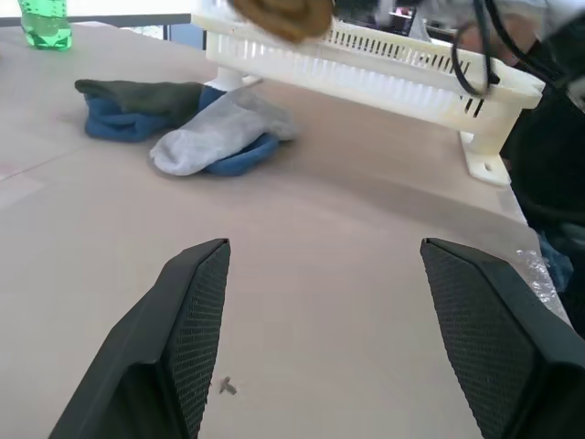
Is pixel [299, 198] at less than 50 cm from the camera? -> Yes.
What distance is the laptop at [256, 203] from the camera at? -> This image doesn't seem to have a laptop in it.
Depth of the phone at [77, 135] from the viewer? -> I can't answer that: there isn't a phone in the photo.
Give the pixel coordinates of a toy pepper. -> I'd need a view that shows the toy pepper, and this one doesn't.
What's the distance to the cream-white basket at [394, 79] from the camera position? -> ~32.4 cm.
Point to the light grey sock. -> [215, 137]
